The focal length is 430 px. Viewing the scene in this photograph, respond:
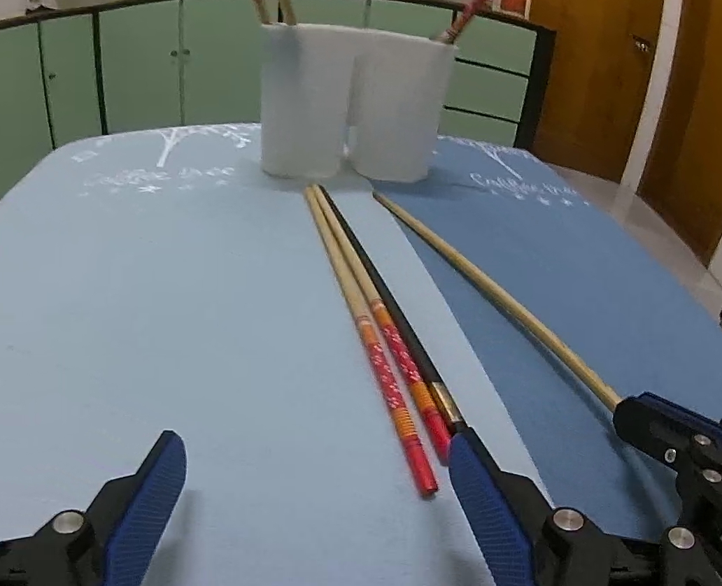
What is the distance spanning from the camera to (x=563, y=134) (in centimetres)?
230.6

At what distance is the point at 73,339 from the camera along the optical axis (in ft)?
0.531

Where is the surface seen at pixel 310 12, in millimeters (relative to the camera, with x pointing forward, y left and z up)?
(1531, 179, 1196)

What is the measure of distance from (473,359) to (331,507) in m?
0.096

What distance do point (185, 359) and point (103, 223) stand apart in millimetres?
147

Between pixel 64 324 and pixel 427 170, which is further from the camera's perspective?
pixel 427 170

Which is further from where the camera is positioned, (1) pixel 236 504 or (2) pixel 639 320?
(2) pixel 639 320

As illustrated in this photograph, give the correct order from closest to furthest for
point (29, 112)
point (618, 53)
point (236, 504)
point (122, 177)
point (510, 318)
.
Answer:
point (236, 504), point (510, 318), point (122, 177), point (29, 112), point (618, 53)

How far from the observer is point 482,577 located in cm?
10.8

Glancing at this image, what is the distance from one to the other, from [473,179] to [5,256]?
383mm

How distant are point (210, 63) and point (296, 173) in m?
1.755

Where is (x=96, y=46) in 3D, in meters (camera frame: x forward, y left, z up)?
(1.549, 1.246, 1.246)

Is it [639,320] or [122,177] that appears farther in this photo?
[122,177]

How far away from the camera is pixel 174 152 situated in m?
0.352

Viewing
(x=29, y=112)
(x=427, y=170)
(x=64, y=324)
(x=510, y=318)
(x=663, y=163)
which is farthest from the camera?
(x=663, y=163)

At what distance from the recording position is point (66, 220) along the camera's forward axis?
9.63 inches

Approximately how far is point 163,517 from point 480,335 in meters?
0.161

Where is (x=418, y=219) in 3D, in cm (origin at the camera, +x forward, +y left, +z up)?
(29.4, -4.0, 5.1)

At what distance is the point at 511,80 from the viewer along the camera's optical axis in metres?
1.662

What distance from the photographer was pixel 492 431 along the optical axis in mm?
156

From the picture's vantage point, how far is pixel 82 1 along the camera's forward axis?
178.3cm

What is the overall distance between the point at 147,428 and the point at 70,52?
6.804 feet

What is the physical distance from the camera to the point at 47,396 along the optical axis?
135 millimetres
